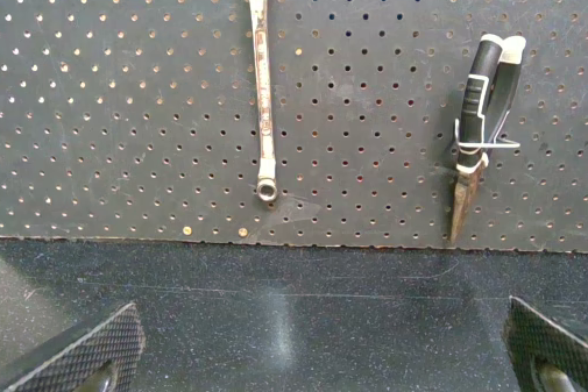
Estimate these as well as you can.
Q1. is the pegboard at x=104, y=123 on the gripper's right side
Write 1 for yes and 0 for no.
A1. 0

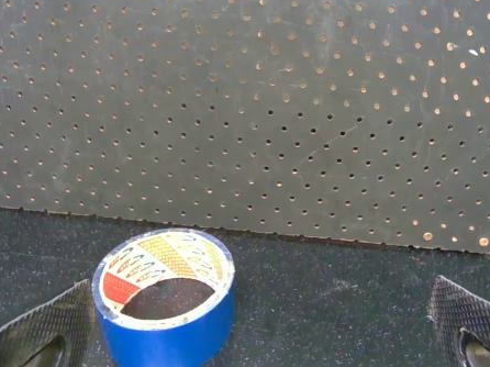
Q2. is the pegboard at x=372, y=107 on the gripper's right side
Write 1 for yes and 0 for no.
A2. 1

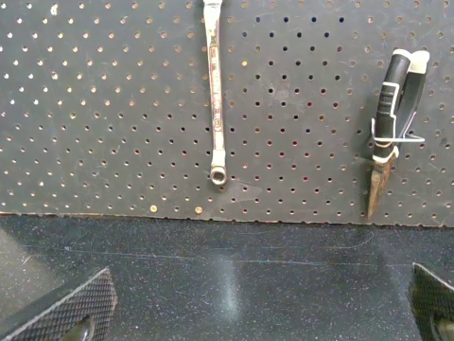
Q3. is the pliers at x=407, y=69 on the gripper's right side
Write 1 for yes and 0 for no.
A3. 1

